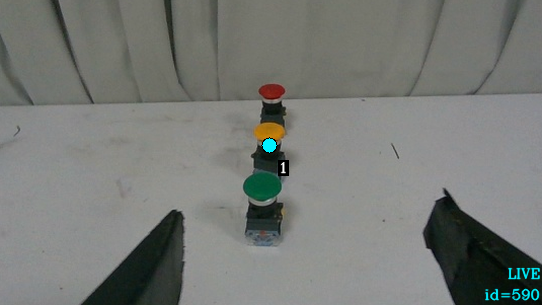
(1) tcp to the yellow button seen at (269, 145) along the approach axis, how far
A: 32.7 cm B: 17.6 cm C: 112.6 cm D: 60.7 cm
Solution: A
